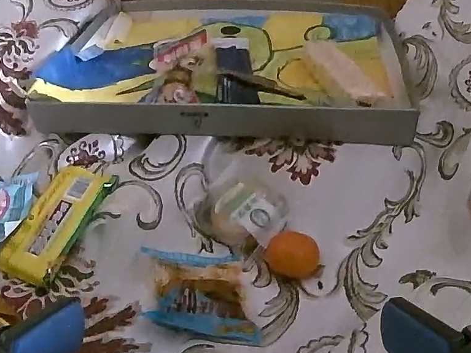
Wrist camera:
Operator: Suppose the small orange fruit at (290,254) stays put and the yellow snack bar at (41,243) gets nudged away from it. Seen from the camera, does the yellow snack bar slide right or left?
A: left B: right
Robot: A
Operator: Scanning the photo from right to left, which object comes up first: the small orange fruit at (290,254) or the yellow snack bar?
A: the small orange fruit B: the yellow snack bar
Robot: A
